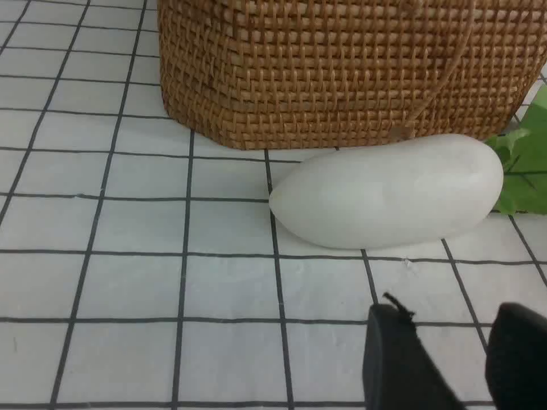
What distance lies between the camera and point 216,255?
0.839ft

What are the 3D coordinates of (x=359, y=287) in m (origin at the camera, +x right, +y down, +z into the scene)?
(0.042, 0.040, 0.254)

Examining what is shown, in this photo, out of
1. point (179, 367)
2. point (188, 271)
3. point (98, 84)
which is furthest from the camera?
point (98, 84)

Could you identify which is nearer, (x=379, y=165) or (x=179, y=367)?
(x=179, y=367)

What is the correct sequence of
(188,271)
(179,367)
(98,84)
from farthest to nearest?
(98,84)
(188,271)
(179,367)

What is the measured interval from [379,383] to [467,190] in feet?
0.611

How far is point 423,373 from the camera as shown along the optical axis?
0.085 meters

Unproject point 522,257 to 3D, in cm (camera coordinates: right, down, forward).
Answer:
(13.4, 2.8, 28.5)

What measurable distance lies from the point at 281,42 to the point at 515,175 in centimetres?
15.3

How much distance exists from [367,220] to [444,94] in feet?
0.405

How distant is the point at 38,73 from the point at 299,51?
18.7 cm

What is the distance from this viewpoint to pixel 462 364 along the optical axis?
23.2cm

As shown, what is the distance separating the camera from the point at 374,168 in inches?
9.67

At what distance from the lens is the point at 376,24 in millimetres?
282

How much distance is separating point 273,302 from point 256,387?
4.3 centimetres

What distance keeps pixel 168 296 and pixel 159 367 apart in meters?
0.035

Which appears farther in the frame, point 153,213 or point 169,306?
point 153,213

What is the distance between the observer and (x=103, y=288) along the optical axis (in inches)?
9.17

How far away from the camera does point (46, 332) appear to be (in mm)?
214

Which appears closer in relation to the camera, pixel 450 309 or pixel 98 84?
pixel 450 309

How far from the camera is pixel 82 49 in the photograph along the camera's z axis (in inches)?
14.84

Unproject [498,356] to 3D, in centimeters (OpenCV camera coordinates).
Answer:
(4.9, 3.3, 11.6)

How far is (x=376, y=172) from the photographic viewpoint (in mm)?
245
